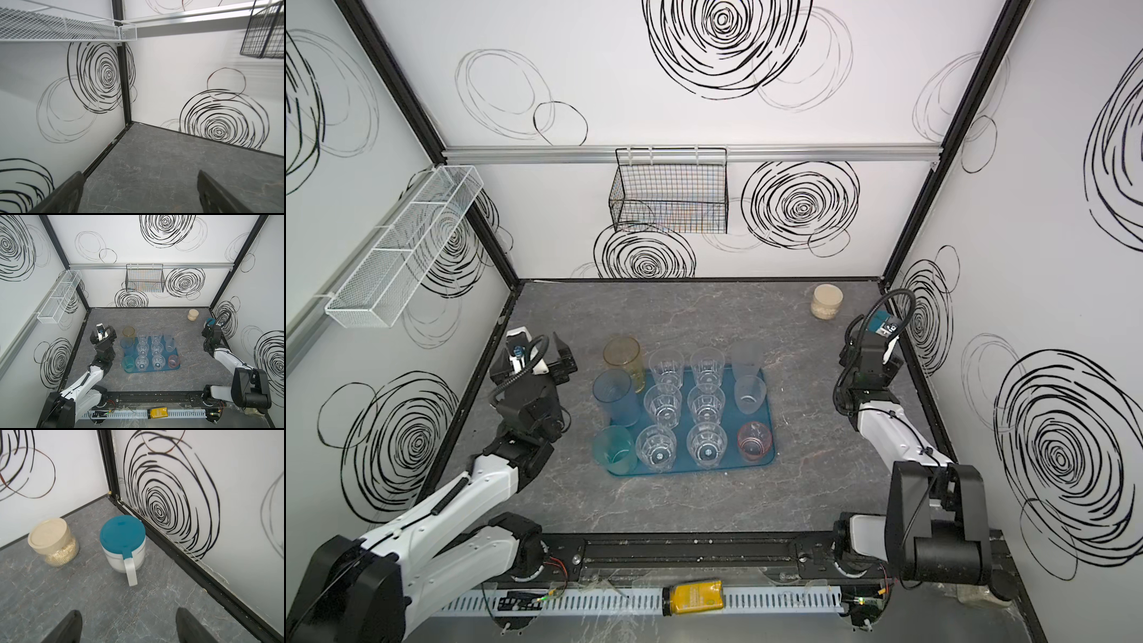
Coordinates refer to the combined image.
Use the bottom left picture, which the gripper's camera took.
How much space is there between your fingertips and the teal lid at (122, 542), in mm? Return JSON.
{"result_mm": 147}

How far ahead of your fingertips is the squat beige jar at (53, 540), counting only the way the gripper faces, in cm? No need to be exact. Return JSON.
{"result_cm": 18}

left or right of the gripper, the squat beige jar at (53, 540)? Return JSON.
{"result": "left"}

